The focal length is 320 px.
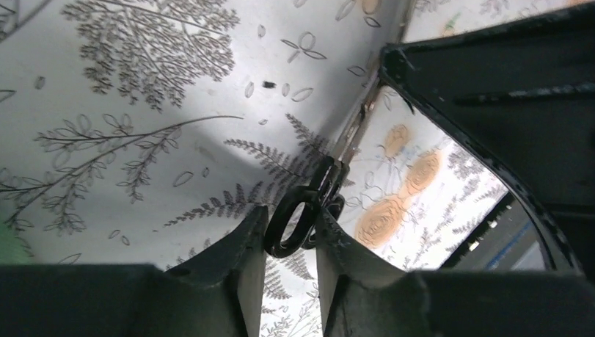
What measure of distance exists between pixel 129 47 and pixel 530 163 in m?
0.135

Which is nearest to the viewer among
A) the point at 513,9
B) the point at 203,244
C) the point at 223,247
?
the point at 223,247

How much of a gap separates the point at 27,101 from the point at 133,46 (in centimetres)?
3.4

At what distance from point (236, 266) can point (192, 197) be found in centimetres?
6.1

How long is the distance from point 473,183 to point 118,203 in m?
0.234

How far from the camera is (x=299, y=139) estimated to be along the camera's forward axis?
143 mm

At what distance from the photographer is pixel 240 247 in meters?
0.093

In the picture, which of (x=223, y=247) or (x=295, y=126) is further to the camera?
(x=295, y=126)

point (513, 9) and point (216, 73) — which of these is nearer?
point (216, 73)

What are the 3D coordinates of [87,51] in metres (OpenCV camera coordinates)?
(-0.062, -0.035, 0.093)

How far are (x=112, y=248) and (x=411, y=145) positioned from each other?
15.8cm

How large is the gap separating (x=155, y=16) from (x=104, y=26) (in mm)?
15

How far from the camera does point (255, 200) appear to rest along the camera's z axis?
0.147 m

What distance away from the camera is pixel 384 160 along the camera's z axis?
0.581 ft

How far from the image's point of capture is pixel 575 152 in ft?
0.326

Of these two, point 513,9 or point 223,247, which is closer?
point 223,247

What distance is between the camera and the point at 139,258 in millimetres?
131

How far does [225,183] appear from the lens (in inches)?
5.32

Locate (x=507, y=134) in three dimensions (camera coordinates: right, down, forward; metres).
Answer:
(0.072, -0.012, 0.109)

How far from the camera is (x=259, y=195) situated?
146mm

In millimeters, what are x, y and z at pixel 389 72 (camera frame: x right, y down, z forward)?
(37, -39, 128)

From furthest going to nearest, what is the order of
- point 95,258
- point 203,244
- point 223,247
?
point 203,244 > point 95,258 > point 223,247

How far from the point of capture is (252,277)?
0.091m
